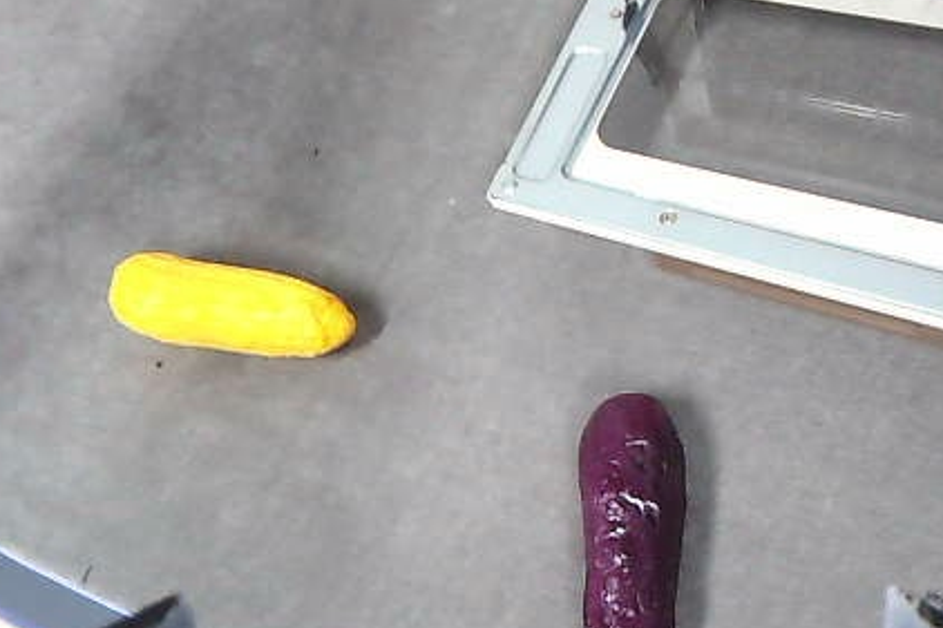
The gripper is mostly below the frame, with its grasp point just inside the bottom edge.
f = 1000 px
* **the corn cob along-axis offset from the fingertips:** 0.352 meters
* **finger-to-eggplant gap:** 0.257 meters
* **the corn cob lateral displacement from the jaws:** 0.152 meters left
